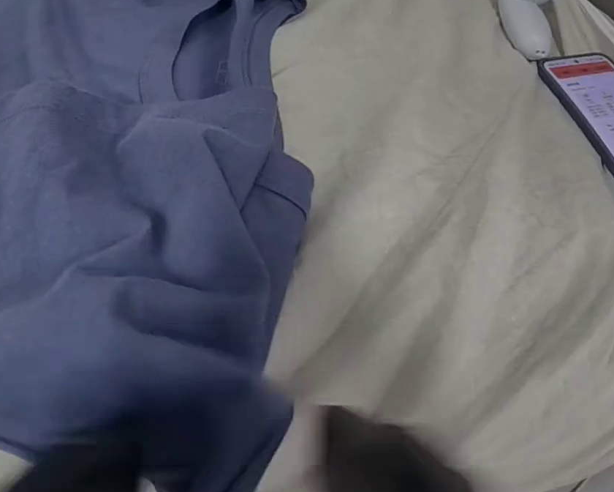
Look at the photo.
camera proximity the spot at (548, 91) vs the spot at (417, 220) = the spot at (417, 220)
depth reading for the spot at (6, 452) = 15 cm
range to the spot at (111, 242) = 20 cm
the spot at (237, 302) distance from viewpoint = 19 cm
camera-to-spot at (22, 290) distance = 18 cm
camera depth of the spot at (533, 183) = 20 cm
